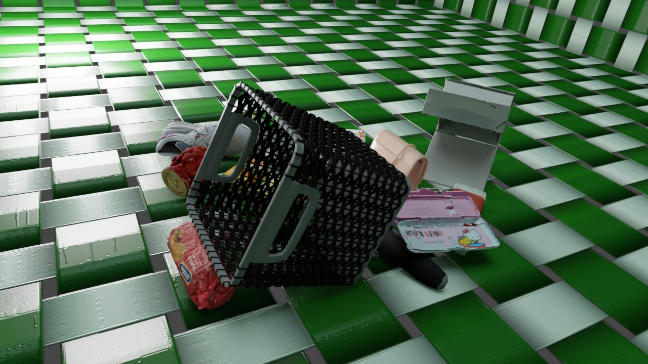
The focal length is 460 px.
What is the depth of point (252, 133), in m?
1.188
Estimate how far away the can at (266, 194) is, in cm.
97.2
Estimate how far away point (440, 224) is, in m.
0.876
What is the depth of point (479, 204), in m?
0.976
